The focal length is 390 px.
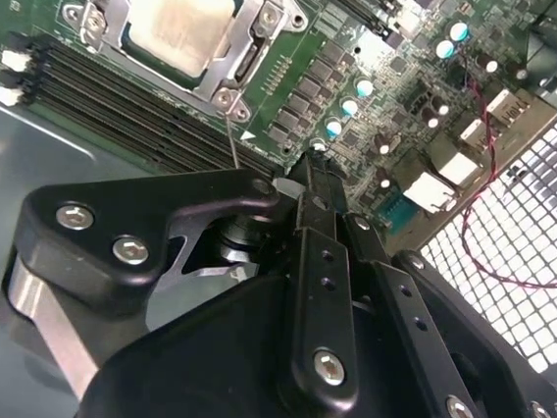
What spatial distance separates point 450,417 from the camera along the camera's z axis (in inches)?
2.48

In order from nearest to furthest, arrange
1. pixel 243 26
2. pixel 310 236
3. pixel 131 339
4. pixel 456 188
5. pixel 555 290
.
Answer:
pixel 131 339 < pixel 310 236 < pixel 555 290 < pixel 243 26 < pixel 456 188

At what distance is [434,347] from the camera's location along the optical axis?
7.7 centimetres

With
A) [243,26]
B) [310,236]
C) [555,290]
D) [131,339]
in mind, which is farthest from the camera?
[243,26]

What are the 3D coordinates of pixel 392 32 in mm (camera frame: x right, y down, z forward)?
(50, -77, 166)

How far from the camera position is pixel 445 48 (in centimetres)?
17.8

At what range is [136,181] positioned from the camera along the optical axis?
8.7 centimetres

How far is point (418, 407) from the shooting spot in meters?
0.066

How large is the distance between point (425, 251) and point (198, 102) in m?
0.145

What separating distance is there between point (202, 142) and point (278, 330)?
16.4 cm

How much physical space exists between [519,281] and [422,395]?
10.8 cm

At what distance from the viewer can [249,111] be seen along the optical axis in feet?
0.686

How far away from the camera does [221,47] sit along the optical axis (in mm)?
185

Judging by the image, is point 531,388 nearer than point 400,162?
Yes

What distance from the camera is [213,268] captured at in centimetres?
10.3

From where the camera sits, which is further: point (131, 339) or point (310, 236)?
point (310, 236)

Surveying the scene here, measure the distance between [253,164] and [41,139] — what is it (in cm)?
11.5

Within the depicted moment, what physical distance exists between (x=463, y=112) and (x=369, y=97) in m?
0.051

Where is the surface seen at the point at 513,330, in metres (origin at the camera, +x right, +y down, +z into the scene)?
(0.087, 0.045, 0.142)

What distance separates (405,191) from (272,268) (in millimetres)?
118

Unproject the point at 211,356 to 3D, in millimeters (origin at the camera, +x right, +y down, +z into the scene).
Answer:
(-11, 24, 63)

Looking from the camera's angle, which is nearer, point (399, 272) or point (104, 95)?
point (399, 272)

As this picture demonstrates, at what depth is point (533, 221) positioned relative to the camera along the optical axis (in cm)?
15.4
